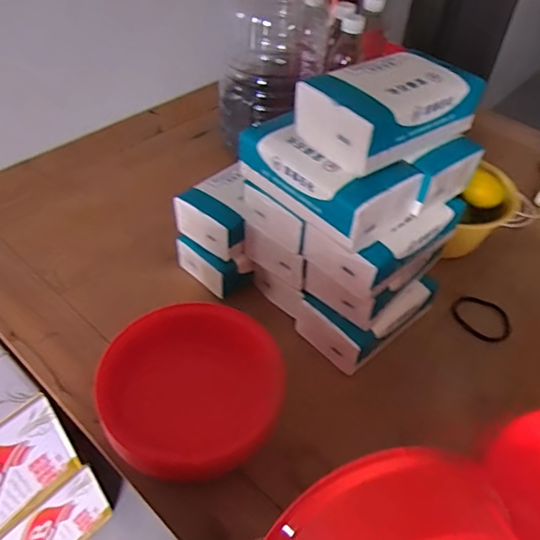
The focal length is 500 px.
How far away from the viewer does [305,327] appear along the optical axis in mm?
590

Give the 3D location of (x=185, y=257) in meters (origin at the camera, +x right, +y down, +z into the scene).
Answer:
(-0.110, -0.016, 0.652)

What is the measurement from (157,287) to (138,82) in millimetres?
533

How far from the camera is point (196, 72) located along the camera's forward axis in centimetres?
127.0

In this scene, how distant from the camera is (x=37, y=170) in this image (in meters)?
0.81

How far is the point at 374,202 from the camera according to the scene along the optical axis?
1.396 feet

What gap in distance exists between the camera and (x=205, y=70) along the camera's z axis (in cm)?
127.3

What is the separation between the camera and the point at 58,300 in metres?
0.62

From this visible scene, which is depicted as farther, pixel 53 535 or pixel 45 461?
pixel 53 535

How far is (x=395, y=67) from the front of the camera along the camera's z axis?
46.1cm

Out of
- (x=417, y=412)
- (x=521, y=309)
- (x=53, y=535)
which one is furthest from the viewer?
(x=53, y=535)

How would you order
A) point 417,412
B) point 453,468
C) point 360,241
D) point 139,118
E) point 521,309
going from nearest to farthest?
point 453,468
point 360,241
point 417,412
point 521,309
point 139,118

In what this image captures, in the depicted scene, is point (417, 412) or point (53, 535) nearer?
point (417, 412)

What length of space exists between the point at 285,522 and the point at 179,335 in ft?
0.92

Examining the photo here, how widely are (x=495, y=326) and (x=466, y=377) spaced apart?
100mm

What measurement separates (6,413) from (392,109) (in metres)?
0.73

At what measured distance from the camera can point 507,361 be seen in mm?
599

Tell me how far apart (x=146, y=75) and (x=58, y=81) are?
0.34 metres

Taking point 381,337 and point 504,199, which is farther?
point 504,199

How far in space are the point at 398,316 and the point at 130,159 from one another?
0.53m

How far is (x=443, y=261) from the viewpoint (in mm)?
714

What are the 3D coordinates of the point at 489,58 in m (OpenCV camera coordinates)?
(1.059, -1.016, 2.410)

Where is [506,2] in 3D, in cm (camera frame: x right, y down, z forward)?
(109.3, -123.4, 230.9)
